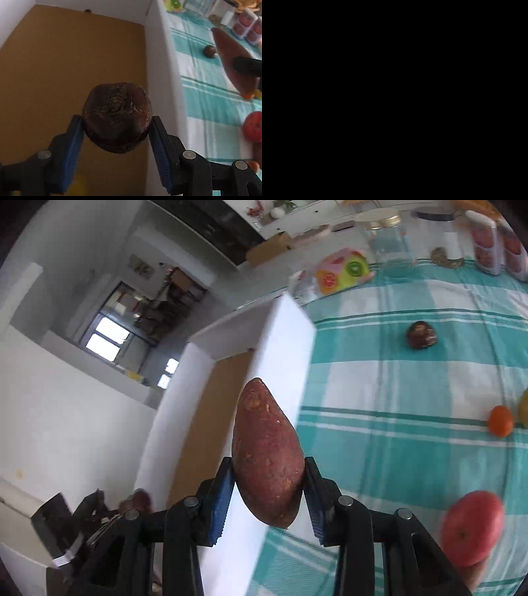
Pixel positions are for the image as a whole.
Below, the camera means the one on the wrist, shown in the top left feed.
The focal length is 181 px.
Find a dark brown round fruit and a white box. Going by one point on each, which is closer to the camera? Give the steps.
Dark brown round fruit: at (117, 115), depth ≈ 10.7 cm
White box: at (169, 67), depth ≈ 22.8 cm
Comparison: 10.7 < 22.8
Closer: dark brown round fruit
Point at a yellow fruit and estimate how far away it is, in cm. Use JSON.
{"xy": [75, 191], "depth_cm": 15.6}
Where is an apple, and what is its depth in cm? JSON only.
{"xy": [256, 126], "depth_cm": 27.0}
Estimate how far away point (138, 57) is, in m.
0.36
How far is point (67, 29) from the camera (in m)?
0.36
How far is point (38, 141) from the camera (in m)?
0.21
